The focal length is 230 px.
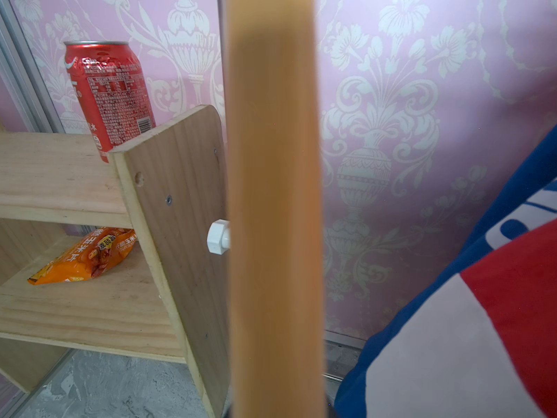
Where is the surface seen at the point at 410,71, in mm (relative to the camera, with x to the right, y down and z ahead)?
(168, -163, 296)

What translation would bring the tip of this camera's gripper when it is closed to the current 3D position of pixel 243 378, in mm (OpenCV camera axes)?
(-9, -7, -33)

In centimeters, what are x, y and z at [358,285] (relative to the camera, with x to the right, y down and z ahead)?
(16.8, 14.8, 49.5)

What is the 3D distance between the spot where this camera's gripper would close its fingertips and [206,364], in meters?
0.33

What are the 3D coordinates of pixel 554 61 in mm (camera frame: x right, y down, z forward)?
(310, -155, 261)

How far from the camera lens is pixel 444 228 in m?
0.39

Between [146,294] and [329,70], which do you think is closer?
[329,70]

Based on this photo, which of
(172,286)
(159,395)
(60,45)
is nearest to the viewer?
(172,286)

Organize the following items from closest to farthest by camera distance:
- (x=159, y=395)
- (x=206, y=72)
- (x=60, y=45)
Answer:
1. (x=206, y=72)
2. (x=60, y=45)
3. (x=159, y=395)

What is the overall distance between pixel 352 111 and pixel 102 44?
29.6 centimetres

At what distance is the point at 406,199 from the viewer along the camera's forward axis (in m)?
0.38

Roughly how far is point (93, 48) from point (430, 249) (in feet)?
1.72

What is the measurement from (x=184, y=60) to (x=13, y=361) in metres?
0.60

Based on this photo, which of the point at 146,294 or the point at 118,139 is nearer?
the point at 118,139

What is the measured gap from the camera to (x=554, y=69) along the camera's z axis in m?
0.27

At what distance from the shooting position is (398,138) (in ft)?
1.11

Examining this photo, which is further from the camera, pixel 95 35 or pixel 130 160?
pixel 95 35

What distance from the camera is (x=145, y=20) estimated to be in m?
0.34

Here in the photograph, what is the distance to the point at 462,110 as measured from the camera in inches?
11.95

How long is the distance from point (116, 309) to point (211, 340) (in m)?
0.16

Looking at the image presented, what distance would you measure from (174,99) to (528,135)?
509 mm

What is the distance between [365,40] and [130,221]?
325 mm

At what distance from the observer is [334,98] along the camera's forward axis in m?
0.33

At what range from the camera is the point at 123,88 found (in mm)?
232

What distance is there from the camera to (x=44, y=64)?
40.9 cm

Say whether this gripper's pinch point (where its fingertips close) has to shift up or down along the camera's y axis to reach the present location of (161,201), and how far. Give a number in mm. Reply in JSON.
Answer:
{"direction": "up", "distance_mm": 56}

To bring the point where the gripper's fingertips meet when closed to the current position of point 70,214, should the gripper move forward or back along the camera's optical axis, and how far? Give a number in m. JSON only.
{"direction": "forward", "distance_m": 0.108}
